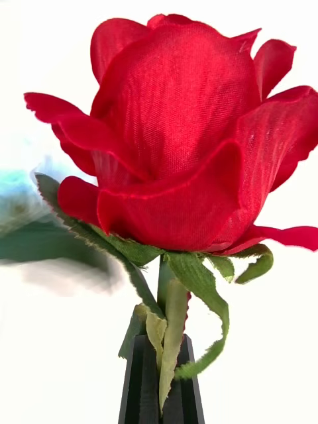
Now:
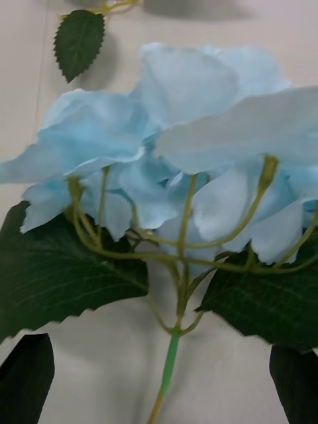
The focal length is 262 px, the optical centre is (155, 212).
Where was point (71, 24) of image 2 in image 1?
out of view
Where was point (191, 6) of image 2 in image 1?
out of view
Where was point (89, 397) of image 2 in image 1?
out of view
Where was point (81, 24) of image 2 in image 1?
out of view
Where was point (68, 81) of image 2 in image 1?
out of view
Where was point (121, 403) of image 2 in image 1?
out of view
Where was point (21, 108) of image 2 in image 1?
out of view
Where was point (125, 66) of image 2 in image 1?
out of view
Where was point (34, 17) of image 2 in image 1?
out of view
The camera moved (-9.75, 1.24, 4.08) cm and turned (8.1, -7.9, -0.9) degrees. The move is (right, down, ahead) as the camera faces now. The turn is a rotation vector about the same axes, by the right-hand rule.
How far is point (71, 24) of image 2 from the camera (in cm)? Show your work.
In image 1: out of view, so can't triangulate
Depth ~ 14.4 cm
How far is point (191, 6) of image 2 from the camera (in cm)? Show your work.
In image 1: out of view, so can't triangulate
Depth ~ 15.5 cm
